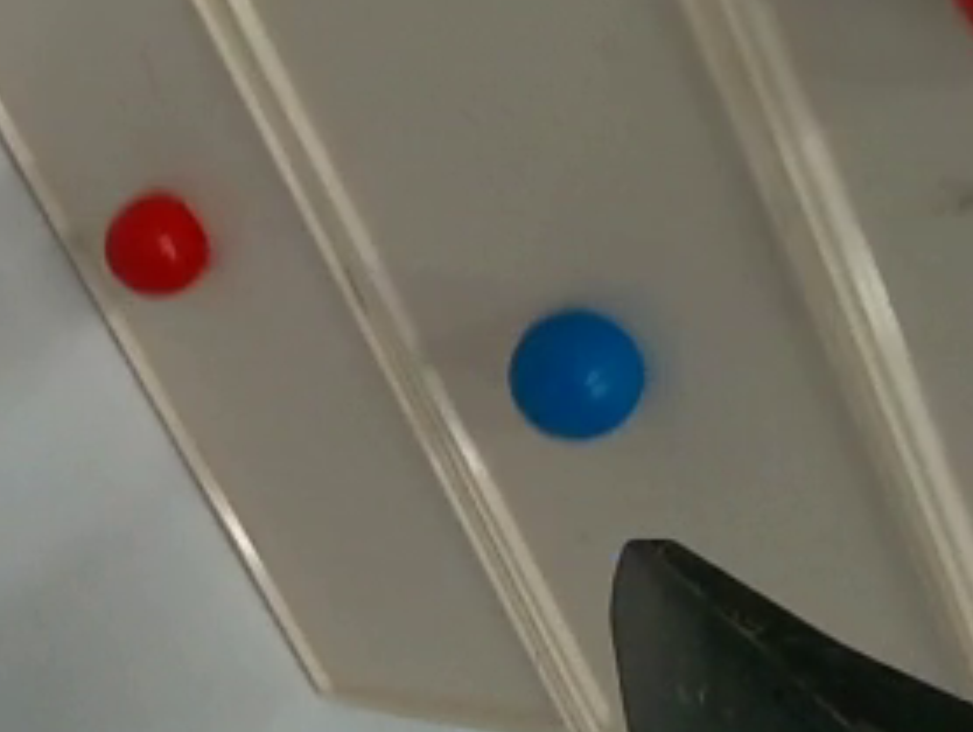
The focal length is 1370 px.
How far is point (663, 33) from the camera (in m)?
0.164
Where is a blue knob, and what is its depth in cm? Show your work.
Location: (575, 369)
Endpoints: (516, 405), (635, 345)
Size in the image = sqrt((635 - 516)**2 + (405 - 345)**2) = 133 px
Real size ~ 1.9 cm
Depth = focal length * real size / size in the image = 1370 * 1.9 / 133 = 19.6 cm
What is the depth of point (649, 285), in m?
0.186
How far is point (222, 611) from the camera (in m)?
0.297
